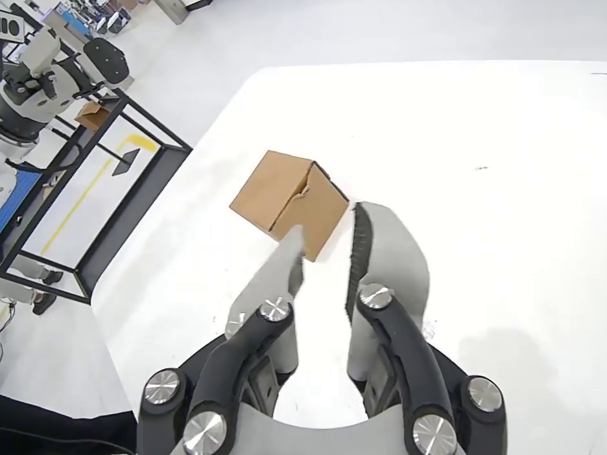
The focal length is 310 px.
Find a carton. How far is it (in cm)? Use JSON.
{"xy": [290, 198], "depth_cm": 30.6}
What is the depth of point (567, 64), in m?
0.293
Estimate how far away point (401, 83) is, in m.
0.413
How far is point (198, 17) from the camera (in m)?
3.932
